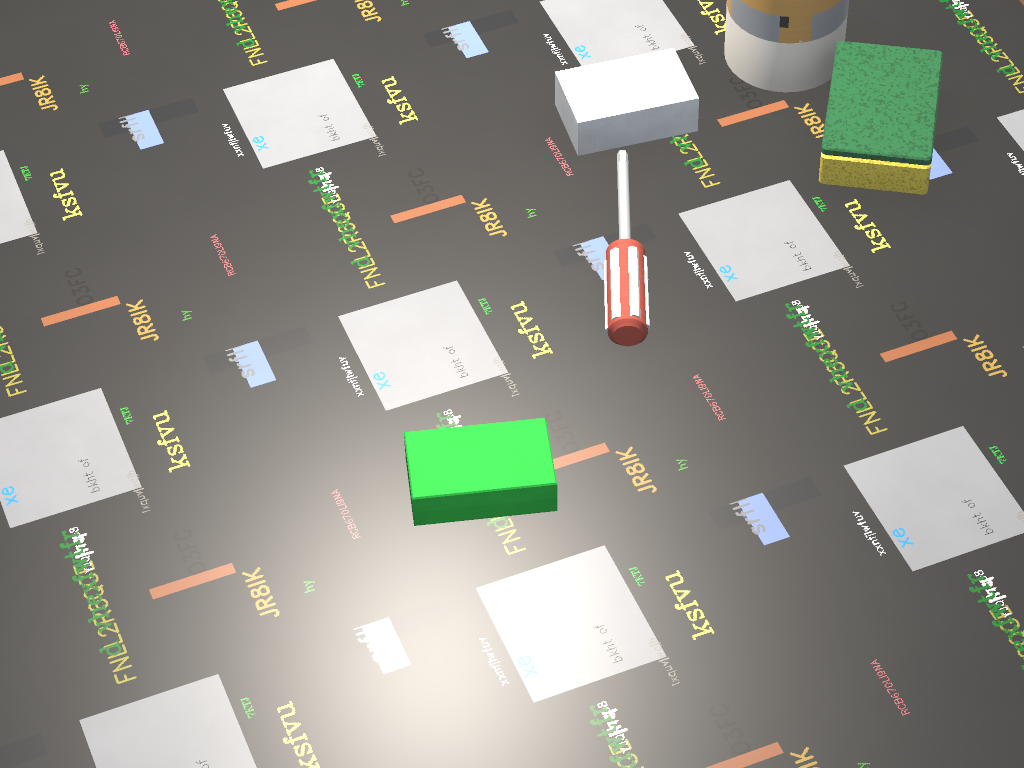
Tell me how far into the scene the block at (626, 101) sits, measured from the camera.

1.61 meters

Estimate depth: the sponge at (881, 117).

1.59 meters

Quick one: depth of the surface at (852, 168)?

1.58 meters

